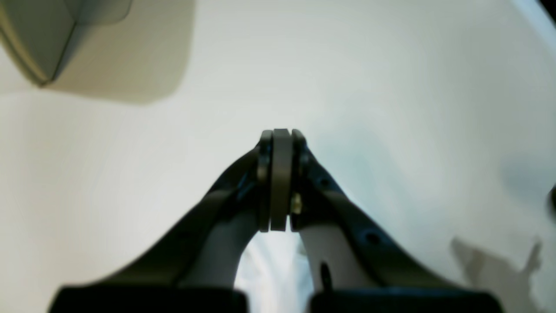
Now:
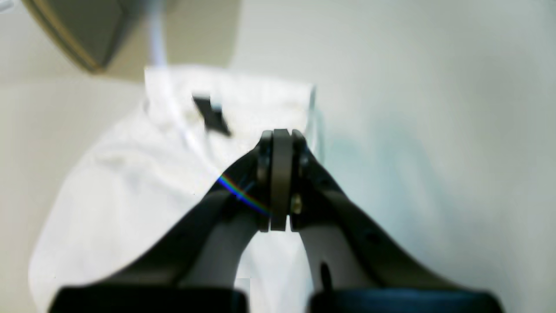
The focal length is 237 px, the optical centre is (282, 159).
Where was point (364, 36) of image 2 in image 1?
[309, 44]
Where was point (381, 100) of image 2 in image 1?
[325, 102]
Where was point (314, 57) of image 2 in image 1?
[265, 64]
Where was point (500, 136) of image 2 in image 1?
[422, 127]
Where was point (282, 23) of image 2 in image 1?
[234, 32]
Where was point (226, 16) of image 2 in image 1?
[179, 26]
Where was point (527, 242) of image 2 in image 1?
[443, 212]
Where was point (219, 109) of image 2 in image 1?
moved
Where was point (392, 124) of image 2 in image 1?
[335, 122]
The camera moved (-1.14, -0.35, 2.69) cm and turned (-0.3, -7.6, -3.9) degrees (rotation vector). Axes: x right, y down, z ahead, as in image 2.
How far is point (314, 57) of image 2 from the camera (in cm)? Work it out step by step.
Match in image 1: (265, 64)
Lens distortion: small
Without the rotation = (265, 64) rotated by (0.3, 7.6, 3.9) degrees = (303, 63)
Parallax in x = 303 − 314 = -11 px
Pixels from centre = 303 − 282 = 21 px
Depth = (focal length × move right − pixels from centre × move ahead) ÷ parallax = (237 × (-1.14) − 21 × 2.69) ÷ (-11) = (-270.18 − 56.49) ÷ (-11) = -326.67 ÷ (-11) = 29.7 cm
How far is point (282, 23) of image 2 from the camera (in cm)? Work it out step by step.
Match in image 1: (234, 32)
Lens distortion: small
Without the rotation = (234, 32) rotated by (0.3, 7.6, 3.9) degrees = (275, 30)
Parallax in x = 275 − 282 = -7 px, too small to triangulate
Depth by eye ≈ 31.4 cm
